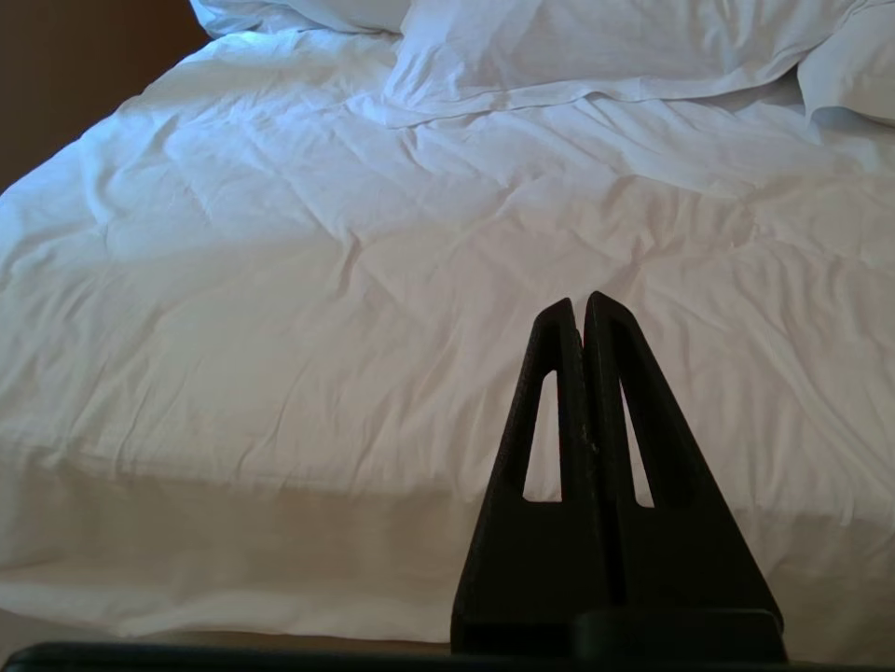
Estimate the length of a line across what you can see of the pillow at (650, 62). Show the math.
True size ≈ 62.3 cm
Edges: (397, 62), (796, 62)
Size in the image = 796 − 397 = 399 px
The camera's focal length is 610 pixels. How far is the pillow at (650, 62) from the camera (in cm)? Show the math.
Distance from the camera = focal length × true size ÷ size in the image = 610 × 62.3 ÷ 399 = 95.2 cm
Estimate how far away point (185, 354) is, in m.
0.57
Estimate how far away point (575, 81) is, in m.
0.95
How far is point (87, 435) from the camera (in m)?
0.53
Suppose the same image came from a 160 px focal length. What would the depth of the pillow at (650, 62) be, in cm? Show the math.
Distance from the camera = focal length × true size ÷ size in the image = 160 × 62.3 ÷ 399 = 25.0 cm
